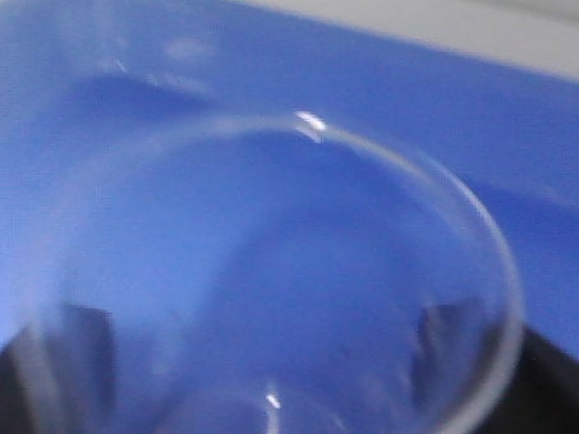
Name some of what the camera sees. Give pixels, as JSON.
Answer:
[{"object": "beaker", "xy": [279, 323]}]

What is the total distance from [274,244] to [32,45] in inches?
4.29

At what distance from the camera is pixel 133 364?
0.152 metres

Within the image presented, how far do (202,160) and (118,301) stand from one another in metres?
0.060

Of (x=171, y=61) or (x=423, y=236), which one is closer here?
(x=423, y=236)

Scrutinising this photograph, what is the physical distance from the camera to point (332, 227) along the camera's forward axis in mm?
185

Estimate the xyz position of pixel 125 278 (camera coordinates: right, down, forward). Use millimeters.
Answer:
(-45, 17, 173)

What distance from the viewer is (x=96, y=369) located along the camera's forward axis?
97 mm

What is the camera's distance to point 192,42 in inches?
8.59

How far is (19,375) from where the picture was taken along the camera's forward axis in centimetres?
8.2

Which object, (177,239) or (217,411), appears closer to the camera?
(217,411)

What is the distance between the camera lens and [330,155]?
0.699 feet

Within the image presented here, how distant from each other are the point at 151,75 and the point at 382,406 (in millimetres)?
145

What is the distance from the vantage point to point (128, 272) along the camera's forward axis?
17.3cm

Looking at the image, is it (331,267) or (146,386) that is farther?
(331,267)

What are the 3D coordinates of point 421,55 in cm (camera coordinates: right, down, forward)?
(4.2, -5.2, 20.4)

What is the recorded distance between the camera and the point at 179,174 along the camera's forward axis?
0.204m

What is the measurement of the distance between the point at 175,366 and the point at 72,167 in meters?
0.085
